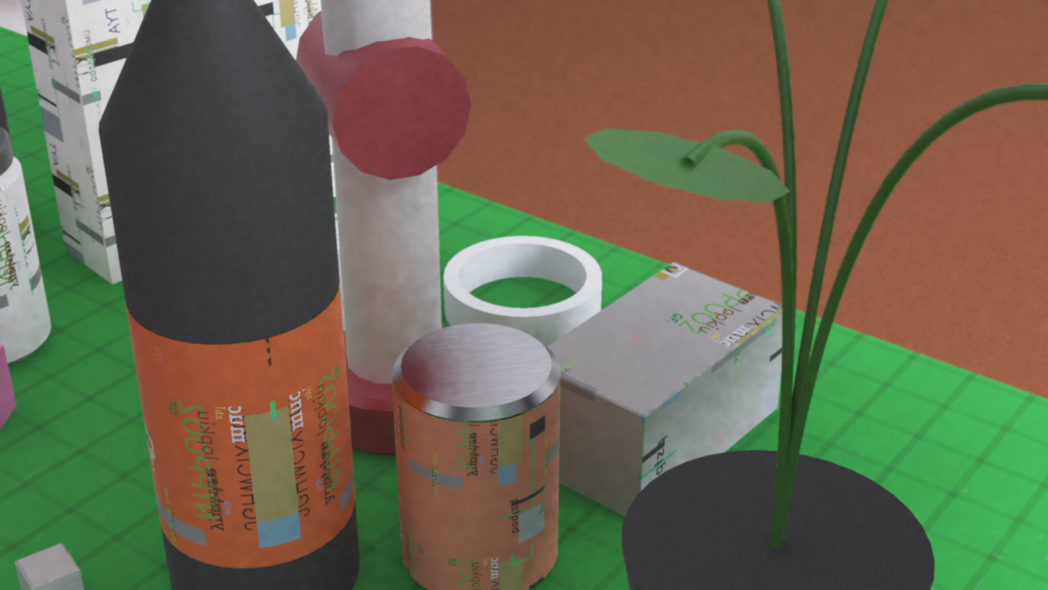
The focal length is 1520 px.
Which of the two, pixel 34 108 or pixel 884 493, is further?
pixel 34 108

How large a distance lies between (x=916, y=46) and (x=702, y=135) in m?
0.617

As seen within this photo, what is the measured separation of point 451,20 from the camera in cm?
309.9

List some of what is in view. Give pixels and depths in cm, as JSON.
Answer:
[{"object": "can", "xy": [477, 458], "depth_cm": 64.6}]

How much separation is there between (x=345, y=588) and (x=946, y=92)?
2.323 meters

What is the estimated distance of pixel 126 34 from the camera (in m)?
0.874

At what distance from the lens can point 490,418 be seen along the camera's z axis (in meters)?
0.636

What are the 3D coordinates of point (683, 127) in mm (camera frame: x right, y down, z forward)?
(280, -293, 2661)

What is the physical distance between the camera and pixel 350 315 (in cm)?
77.3

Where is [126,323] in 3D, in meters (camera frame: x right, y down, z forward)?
(-0.235, 0.017, 0.898)

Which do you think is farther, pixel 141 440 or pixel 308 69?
pixel 141 440

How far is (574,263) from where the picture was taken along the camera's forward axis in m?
0.921

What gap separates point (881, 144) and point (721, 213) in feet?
1.289

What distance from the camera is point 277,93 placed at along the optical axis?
0.567 metres

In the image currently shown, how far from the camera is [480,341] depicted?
2.233 ft

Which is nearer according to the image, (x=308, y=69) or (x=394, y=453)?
(x=308, y=69)

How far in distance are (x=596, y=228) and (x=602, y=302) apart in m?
1.433

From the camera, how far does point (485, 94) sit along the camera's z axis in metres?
2.781
